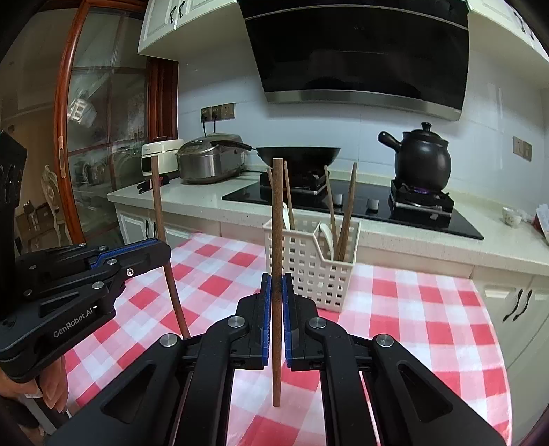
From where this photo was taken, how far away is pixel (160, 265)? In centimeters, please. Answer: About 14.0 cm
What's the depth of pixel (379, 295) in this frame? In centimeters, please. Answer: About 37.6 cm
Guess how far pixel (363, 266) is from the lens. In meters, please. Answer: About 0.476 m
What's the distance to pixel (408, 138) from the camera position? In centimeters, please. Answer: About 54.9 cm
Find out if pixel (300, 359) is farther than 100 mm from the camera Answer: No
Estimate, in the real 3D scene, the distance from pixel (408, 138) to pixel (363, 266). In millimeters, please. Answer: About 436 mm
